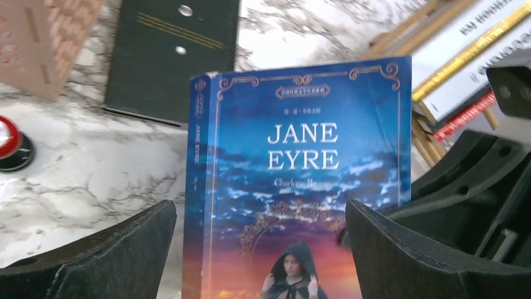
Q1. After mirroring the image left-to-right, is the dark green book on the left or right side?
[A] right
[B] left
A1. [A]

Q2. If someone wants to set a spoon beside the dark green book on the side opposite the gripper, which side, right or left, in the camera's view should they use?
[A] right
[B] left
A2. [B]

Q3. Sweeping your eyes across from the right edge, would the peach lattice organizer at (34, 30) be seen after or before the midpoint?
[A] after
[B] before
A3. [A]

